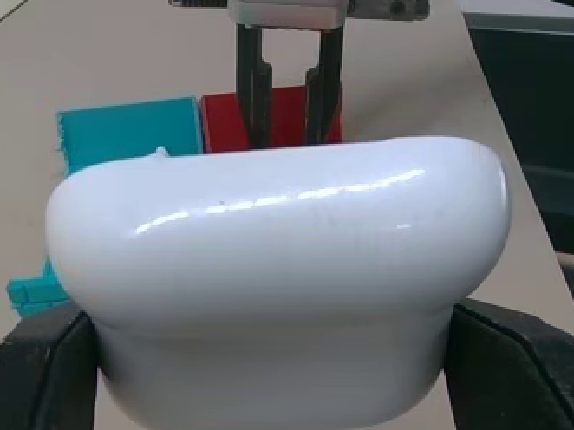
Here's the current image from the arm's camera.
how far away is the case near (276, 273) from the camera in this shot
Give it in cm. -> 7.6
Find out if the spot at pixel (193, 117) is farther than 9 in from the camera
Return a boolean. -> true
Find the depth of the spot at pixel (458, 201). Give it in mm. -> 78
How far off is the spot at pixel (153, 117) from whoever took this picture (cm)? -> 33.2
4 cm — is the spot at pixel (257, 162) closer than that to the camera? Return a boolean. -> false
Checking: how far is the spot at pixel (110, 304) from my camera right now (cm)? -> 7.6
